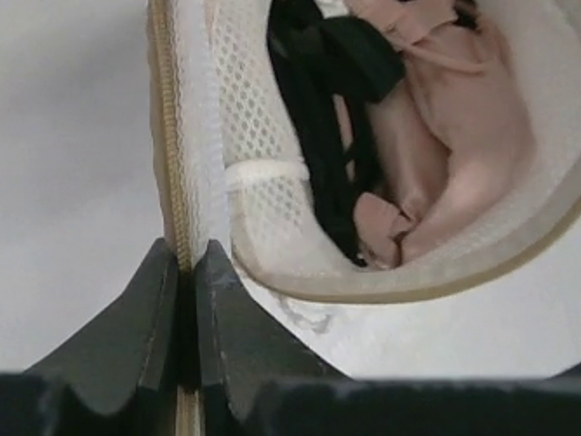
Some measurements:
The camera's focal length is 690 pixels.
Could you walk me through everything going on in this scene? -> Two dark gripper fingers are pinched together on a tan-and-white edge strip that runs up from them. Beside it is an open white mesh bag with tan trim, holding soft pink and black fabric items. It all sits against a plain whitish surface.
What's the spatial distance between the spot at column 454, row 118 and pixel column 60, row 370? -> 11.1 inches.
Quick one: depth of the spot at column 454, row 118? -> 13.0 inches.
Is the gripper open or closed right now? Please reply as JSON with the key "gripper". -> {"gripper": "closed"}
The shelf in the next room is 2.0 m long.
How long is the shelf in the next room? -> The shelf in the next room is 2.0 m long.
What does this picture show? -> It shows a dark gripper holding a tan-and-white edge strip next to an open white mesh bag with pink and black fabric items inside.
